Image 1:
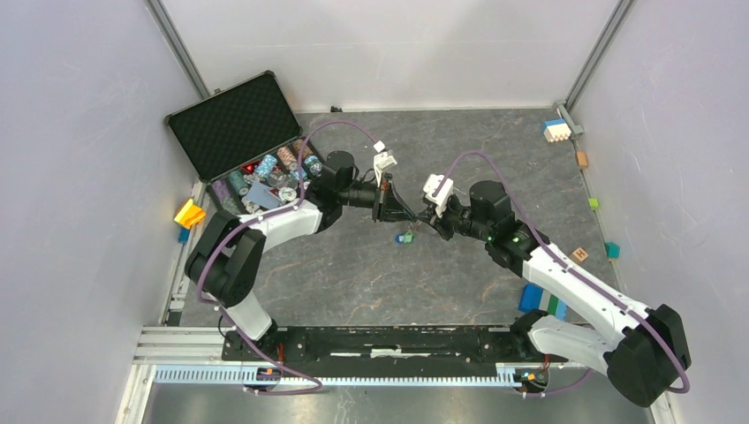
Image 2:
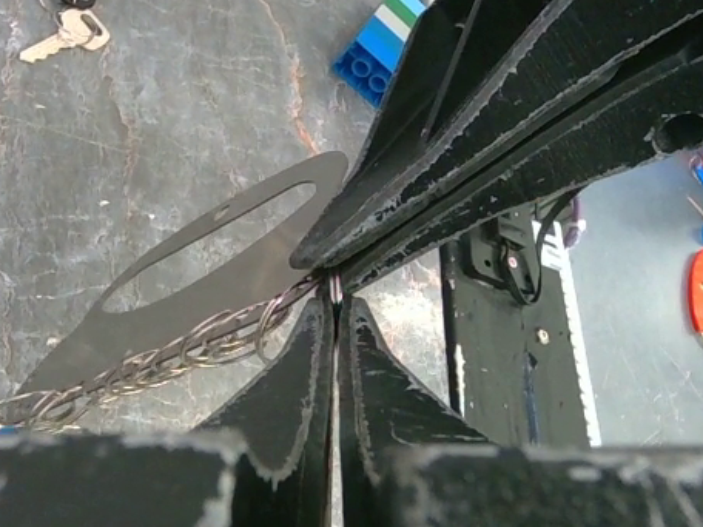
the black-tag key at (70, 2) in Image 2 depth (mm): 347
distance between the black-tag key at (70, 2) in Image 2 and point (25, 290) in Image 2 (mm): 165
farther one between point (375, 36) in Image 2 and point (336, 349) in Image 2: point (375, 36) in Image 2
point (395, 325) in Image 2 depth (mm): 399
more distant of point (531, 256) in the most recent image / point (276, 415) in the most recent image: point (531, 256) in the most recent image
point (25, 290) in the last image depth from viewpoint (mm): 282
